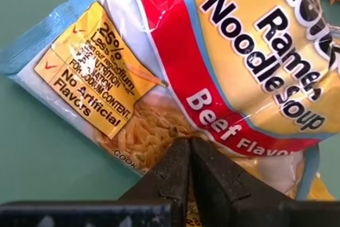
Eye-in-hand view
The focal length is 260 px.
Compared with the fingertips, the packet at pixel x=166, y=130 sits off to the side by 1 centimeter left.
